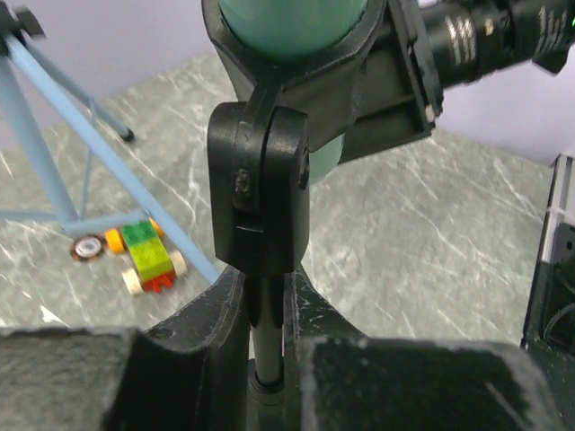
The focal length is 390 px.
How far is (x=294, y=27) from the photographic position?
0.271 feet

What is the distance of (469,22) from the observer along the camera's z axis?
0.795 feet

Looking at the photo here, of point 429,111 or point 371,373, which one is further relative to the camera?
point 429,111

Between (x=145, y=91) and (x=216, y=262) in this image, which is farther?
(x=145, y=91)

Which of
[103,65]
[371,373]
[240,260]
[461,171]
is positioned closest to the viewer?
[371,373]

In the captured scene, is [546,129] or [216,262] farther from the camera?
[546,129]

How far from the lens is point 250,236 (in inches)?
3.31

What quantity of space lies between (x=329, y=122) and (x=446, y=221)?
46.0 cm

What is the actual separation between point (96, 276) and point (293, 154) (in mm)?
411

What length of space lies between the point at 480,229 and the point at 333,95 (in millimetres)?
483

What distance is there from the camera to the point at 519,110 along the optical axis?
63.5cm

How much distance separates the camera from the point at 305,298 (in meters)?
0.099

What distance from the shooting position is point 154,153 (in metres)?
0.578

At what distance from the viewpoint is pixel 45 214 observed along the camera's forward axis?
415 mm

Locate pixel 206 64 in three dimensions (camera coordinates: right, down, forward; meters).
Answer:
(-0.167, -0.311, 0.797)

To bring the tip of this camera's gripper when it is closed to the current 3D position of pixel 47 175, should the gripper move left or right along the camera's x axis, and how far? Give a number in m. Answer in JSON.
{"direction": "left", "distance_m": 0.218}

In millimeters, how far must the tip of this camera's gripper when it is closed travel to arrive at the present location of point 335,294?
290

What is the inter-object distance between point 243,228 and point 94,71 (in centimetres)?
68.1

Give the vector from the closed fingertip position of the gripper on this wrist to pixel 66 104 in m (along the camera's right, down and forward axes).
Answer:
(-0.157, -0.100, 0.134)

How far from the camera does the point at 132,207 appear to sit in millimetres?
495

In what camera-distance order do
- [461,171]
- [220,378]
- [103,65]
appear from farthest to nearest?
[103,65]
[461,171]
[220,378]

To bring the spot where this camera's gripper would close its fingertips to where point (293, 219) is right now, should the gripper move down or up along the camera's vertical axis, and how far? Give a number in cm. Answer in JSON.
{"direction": "up", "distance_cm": 1.8}

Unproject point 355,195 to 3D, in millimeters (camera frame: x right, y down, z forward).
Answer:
(95, -28, 542)

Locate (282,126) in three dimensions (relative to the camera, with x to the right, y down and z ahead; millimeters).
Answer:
(-1, -17, 75)

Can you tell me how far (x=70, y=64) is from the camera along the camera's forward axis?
0.600m

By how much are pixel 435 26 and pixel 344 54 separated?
19.4 cm

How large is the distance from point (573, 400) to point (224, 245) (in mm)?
419
